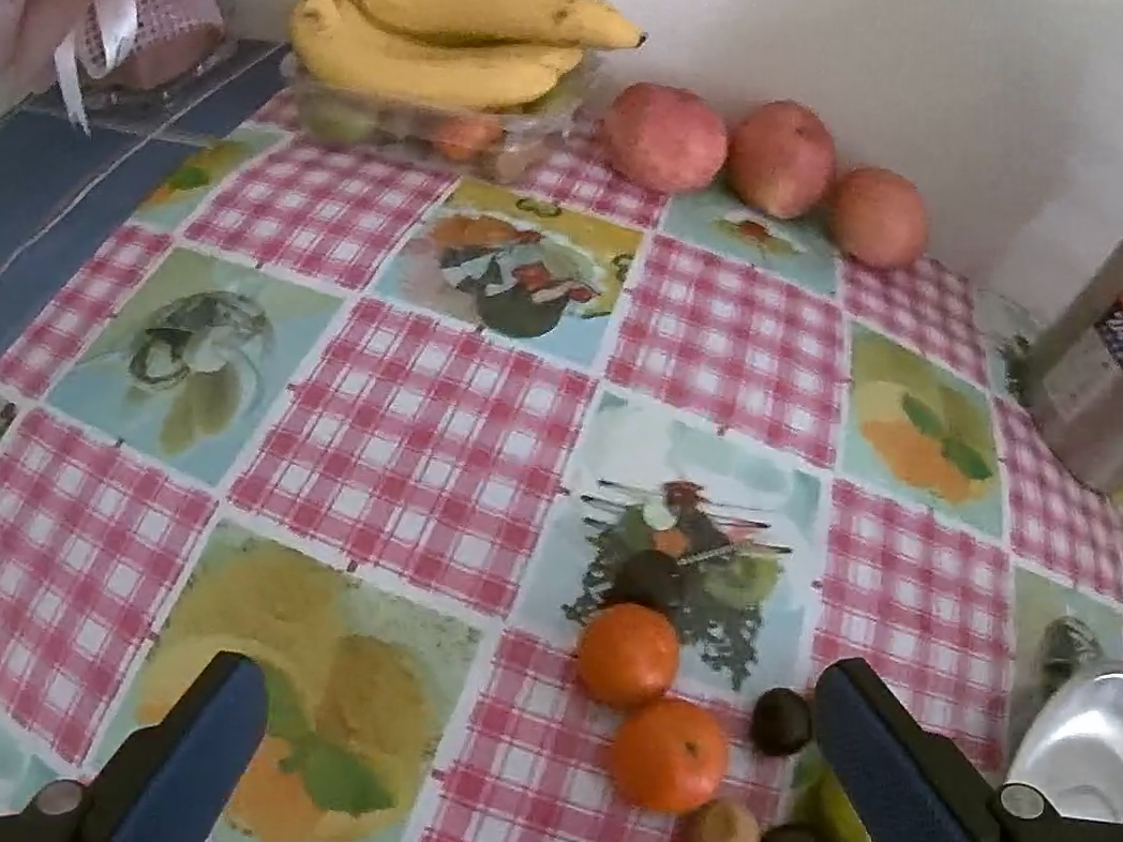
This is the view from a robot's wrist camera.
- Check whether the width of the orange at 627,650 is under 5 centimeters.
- Yes
